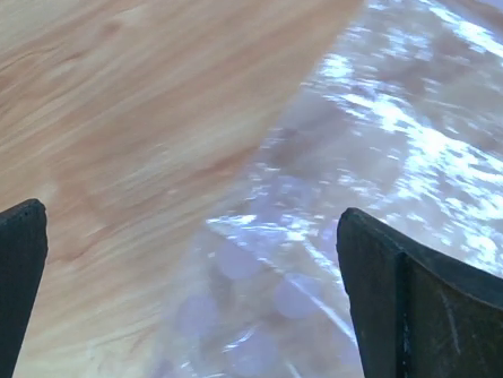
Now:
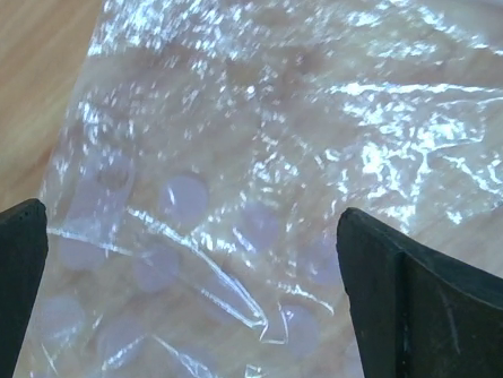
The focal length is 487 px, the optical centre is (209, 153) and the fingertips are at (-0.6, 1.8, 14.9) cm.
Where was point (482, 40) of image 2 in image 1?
out of view
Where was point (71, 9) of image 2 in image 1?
[277, 45]
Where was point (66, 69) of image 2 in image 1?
[259, 93]
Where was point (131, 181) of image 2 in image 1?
[306, 208]
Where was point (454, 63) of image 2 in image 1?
out of view
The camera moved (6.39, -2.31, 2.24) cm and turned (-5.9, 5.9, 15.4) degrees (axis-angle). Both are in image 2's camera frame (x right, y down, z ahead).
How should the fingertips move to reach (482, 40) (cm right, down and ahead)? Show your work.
Same point in image 1: out of view, so can't triangulate
Depth by eye ≈ 22.9 cm
Right of the camera ≈ 13.0 cm
Down from the camera ≈ -5.4 cm
From the fingertips = (right, down, depth) - fingertips = (13.0, -5.4, 22.9) - (-0.6, 1.8, 14.9) = (13.6, -7.2, 8.0) cm
Between the fingers? no
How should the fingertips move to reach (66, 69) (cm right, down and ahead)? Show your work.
Same point in image 1: (259, 93)
Lens distortion: small
With the camera's turn undone = (259, 93) rotated by (5.9, -5.9, -15.4) degrees = (185, 37)
Disparity in x = 185 - 66 = 119 px
Pixels from centre = 185 - 209 = -24 px
Depth = (focal length × move right - pixels from centre × move ahead) / disparity = (487 × 6.39 - (-24) × 2.24) / 119 = (3111.93 - (-53.76)) / 119 = 3165.69 / 119 = 26.6 cm
Right of the camera = (x - centre x) × depth / focal length = (66 - 209) × 26.6 / 487 = -7.8 cm
Down from the camera = (y - centre y) × depth / focal length = (69 - 153) × 26.6 / 487 = -4.6 cm
From the fingertips = (right, down, depth) - fingertips = (-7.8, -4.6, 26.6) - (-0.6, 1.8, 14.9) = (-7.2, -6.4, 11.7) cm
Between the fingers? no
